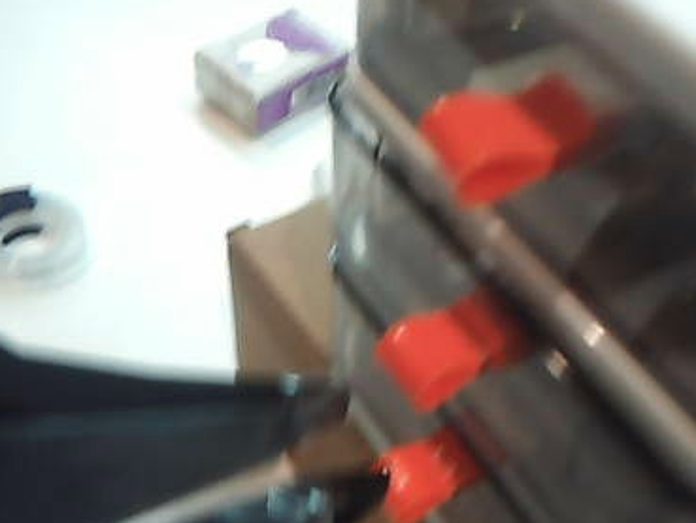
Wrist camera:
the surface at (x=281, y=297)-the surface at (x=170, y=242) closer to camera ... The surface at (x=281, y=297)
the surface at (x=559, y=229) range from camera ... 14.1 cm
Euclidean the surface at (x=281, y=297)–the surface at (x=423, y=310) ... 10.0 cm
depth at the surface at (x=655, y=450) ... 13.1 cm
